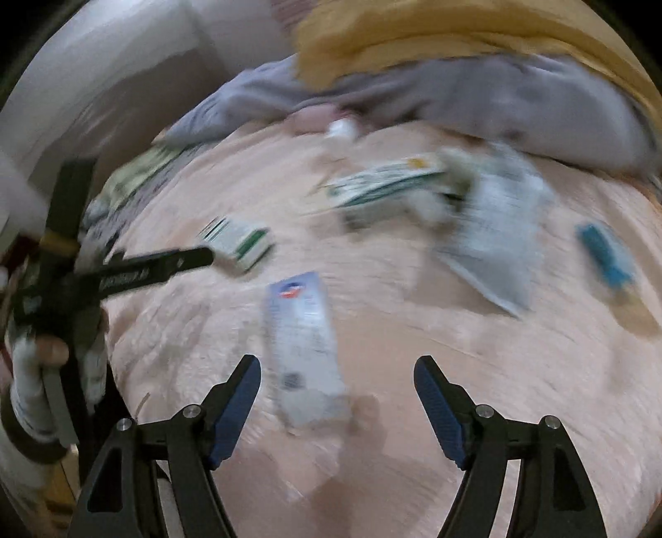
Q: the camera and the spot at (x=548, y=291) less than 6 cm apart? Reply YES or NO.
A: NO
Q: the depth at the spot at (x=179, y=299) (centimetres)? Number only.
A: 27.7
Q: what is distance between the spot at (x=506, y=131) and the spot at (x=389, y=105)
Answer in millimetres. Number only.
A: 201
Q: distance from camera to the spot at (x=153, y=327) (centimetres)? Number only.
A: 26.2
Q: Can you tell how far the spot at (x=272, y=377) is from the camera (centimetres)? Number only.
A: 18.3
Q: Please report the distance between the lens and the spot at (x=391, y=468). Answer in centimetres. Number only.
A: 11.7
